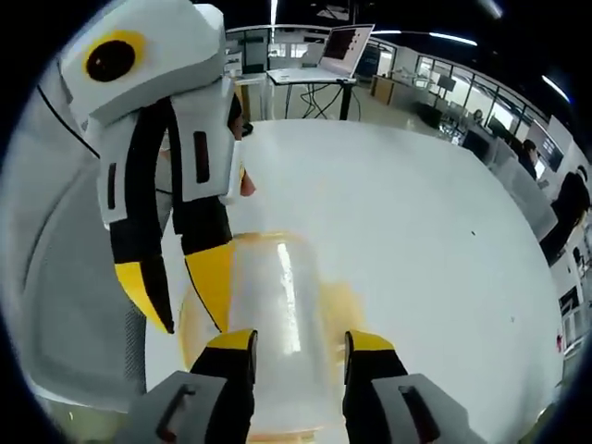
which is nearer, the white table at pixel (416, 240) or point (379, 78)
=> white table at pixel (416, 240)
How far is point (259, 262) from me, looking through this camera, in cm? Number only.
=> 24.2
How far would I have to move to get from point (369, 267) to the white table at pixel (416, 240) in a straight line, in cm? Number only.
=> 11.0
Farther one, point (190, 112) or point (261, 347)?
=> point (261, 347)
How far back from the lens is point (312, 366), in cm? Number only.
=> 17.1
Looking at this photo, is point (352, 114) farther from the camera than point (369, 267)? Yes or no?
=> yes
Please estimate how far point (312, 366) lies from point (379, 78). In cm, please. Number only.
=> 512.2
